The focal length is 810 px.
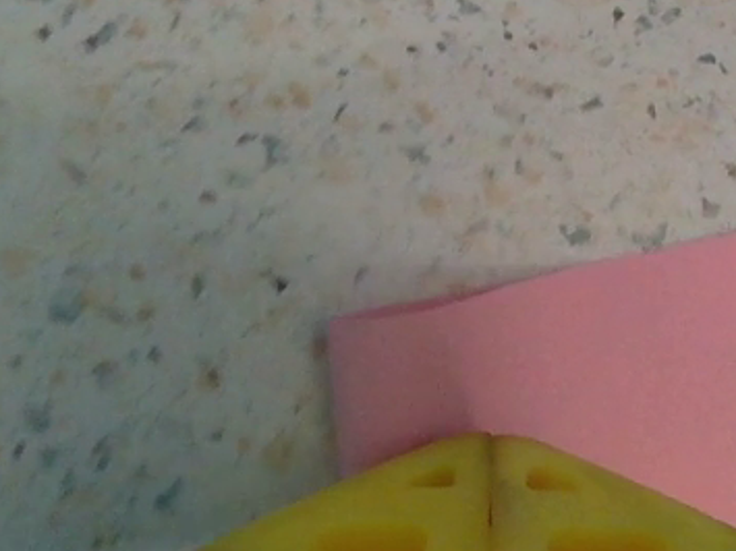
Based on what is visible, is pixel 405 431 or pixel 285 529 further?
pixel 405 431

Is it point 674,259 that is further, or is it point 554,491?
point 674,259

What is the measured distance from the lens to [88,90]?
0.09 m

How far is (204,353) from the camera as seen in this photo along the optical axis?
94mm

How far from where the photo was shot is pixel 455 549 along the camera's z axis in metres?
0.07

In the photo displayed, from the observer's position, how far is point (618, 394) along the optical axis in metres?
0.10

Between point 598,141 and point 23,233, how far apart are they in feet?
0.23

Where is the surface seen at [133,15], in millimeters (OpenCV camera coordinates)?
(-27, -30, 94)

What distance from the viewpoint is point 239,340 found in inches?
3.73

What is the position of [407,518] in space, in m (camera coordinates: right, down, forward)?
(0.004, 0.022, 0.075)

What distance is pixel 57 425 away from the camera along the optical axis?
91 millimetres

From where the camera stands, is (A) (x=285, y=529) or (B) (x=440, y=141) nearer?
(A) (x=285, y=529)

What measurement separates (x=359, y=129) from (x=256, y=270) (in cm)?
2.1

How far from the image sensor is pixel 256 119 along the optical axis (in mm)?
96

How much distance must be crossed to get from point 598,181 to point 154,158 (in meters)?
0.06

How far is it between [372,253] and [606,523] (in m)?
0.04

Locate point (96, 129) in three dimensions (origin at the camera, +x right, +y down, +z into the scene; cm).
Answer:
(-3.0, -1.6, 9.2)

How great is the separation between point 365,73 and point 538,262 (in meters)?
0.03

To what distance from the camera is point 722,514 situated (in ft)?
0.34

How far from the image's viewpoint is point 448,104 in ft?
0.33
